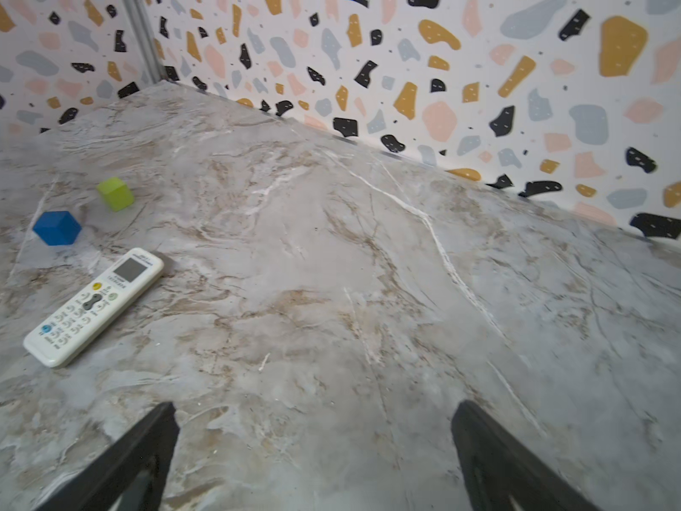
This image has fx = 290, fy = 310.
Depth estimate for the surface at column 22, row 218, please.
a) 0.364 m
b) 0.592 m
a) 0.364 m
Depth estimate for the surface at column 491, row 33, please.
a) 0.400 m
b) 0.637 m
c) 0.251 m
a) 0.400 m
Depth estimate for the surface at column 427, row 109, please.
a) 1.064 m
b) 0.491 m
b) 0.491 m
Depth estimate for the surface at column 551, row 410, please.
a) 0.127 m
b) 0.277 m
b) 0.277 m
Depth estimate for the surface at column 255, row 101, please.
a) 0.632 m
b) 0.364 m
c) 1.100 m
a) 0.632 m
Depth estimate for the surface at column 397, row 465, please.
a) 0.126 m
b) 0.448 m
c) 0.237 m
d) 0.845 m
c) 0.237 m
distance the surface at column 255, row 101 and the surface at column 22, row 218
a) 0.462 m
b) 0.931 m
a) 0.462 m
Give me the depth of the surface at column 557, row 233.
a) 0.428 m
b) 0.816 m
c) 1.553 m
d) 0.225 m
a) 0.428 m
